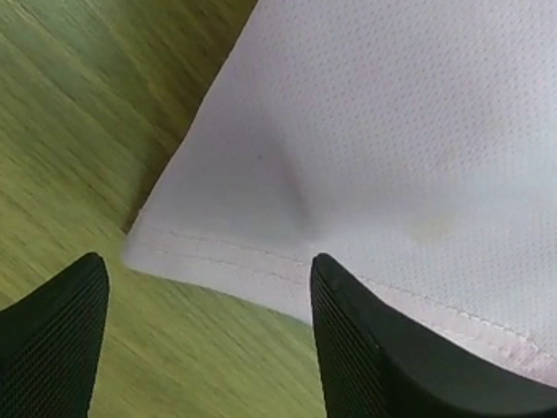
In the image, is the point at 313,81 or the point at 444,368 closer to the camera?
the point at 444,368

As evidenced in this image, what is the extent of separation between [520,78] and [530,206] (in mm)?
34

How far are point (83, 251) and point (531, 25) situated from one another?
11.9 centimetres

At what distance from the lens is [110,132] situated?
0.14 metres

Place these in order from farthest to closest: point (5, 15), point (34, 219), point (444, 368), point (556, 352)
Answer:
point (556, 352), point (34, 219), point (5, 15), point (444, 368)

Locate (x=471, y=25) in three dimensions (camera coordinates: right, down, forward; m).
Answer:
(0.040, -0.038, 0.134)

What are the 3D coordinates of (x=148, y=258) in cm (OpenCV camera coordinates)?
(-3.4, 1.3, 16.1)

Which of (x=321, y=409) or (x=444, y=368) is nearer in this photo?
(x=444, y=368)

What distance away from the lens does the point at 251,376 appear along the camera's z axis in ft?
0.63

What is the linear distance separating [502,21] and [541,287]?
75mm

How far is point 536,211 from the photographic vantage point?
0.522 feet

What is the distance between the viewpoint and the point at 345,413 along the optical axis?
0.11m

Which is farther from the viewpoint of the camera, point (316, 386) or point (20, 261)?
point (316, 386)

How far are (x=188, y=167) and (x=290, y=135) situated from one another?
25mm

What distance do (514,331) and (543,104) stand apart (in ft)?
0.23

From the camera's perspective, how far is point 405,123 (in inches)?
5.73

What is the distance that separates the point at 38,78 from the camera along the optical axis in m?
0.14

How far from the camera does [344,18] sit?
0.434 feet

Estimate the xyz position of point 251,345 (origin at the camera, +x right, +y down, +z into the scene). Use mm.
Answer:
(-8, 39, 184)

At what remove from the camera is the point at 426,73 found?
5.48 inches

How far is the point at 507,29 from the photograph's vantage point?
0.14 meters

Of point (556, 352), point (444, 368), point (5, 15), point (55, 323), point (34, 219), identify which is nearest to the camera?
point (444, 368)

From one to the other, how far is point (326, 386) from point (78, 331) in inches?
2.06
